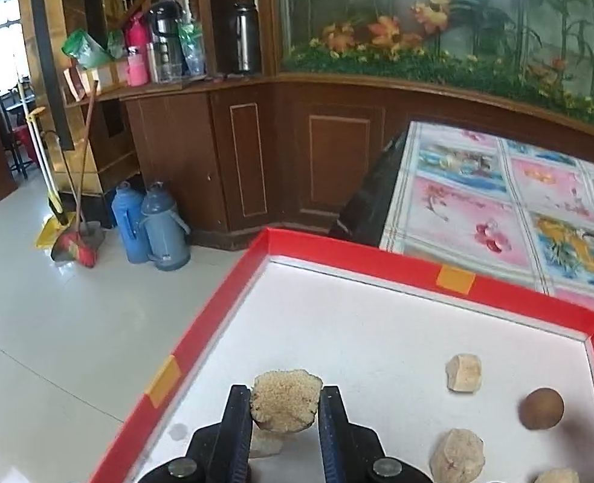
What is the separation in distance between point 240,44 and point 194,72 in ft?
0.729

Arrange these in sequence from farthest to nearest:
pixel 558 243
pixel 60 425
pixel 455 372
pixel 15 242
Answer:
pixel 15 242, pixel 60 425, pixel 558 243, pixel 455 372

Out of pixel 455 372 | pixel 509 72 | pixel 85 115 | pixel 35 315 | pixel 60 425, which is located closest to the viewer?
pixel 455 372

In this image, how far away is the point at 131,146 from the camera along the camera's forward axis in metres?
1.932

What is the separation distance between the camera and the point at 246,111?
4.497 feet

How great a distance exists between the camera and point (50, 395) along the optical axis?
3.365 feet

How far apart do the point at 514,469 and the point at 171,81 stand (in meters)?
1.612

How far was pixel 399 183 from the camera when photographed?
40.5 cm

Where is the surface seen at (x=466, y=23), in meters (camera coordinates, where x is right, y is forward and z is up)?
(0.591, 1.054, 0.793)

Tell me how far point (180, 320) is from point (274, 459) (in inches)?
49.94

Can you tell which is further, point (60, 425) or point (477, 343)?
point (60, 425)

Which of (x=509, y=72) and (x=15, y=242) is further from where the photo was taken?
(x=15, y=242)

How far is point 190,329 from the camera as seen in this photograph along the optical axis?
0.184 metres

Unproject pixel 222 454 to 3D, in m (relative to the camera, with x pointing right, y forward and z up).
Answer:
(-0.017, 0.075, -0.049)

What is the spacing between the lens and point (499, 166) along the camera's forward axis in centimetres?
48.7

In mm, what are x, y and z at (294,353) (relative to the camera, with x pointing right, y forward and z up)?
(-1, 207, -64)

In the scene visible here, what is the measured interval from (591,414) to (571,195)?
0.388m

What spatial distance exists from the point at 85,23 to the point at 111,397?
176.3cm

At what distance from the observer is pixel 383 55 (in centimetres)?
120.5

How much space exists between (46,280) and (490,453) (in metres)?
1.997

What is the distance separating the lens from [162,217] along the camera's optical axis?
4.801 feet

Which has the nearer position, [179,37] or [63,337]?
[63,337]

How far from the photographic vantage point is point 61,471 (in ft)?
2.601
